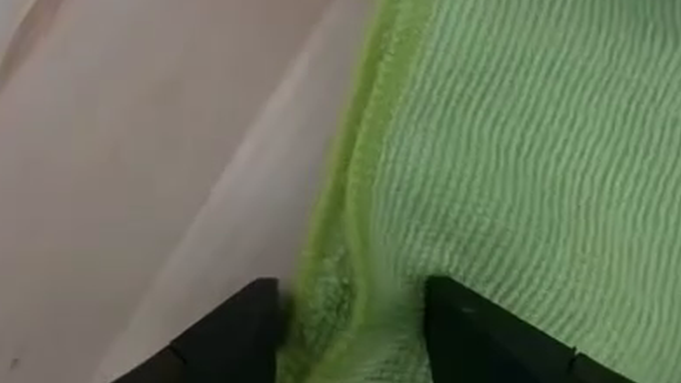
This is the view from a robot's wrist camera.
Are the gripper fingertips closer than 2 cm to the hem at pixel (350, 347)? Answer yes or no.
Yes
